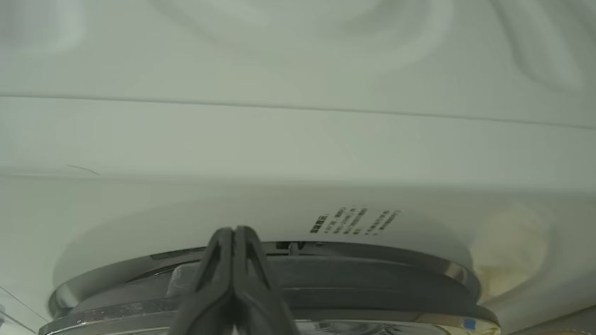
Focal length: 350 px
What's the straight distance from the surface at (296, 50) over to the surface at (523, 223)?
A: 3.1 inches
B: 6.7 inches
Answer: B
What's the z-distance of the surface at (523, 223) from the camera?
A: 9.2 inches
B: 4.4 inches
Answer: A
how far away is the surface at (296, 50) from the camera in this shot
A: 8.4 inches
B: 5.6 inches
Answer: A
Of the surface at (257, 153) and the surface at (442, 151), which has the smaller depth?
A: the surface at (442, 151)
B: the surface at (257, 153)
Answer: B
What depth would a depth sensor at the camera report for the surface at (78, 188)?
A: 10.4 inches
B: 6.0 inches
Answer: B
